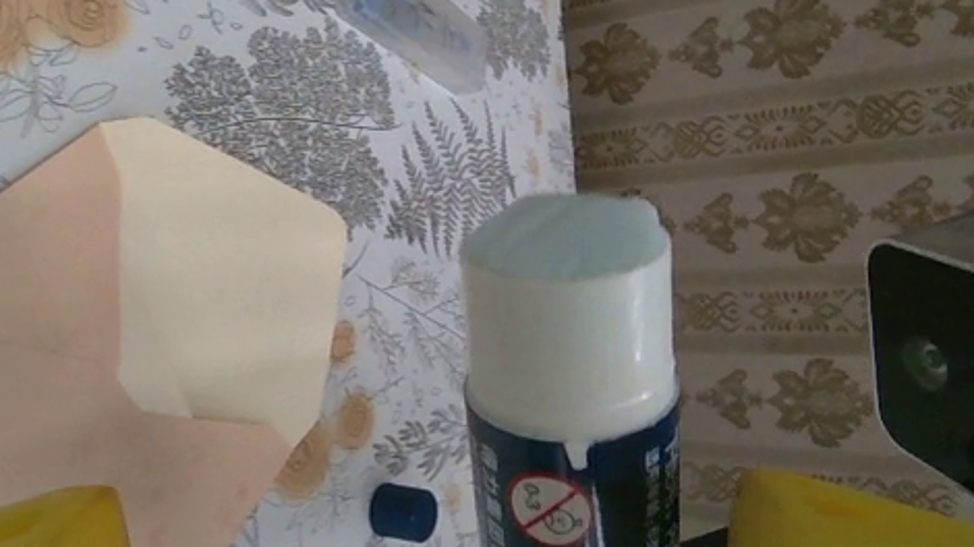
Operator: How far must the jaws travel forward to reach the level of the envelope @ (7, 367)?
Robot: Approximately 0.130 metres.
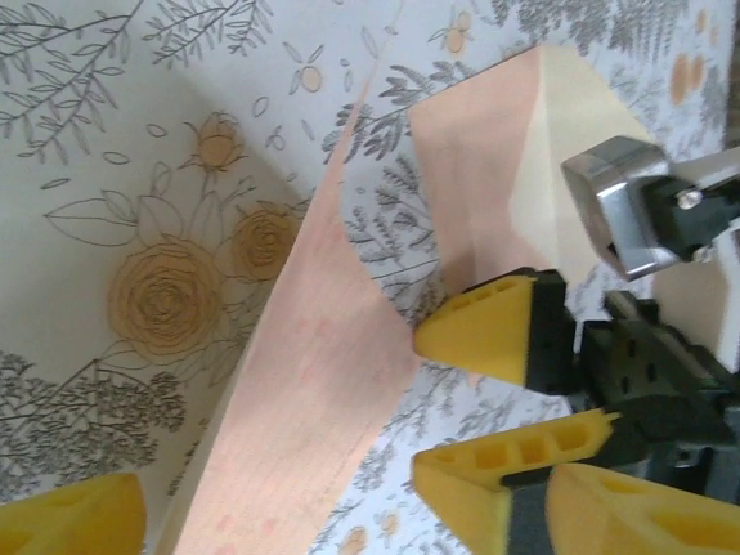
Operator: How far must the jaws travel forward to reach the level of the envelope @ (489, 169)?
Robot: Approximately 0.206 metres.
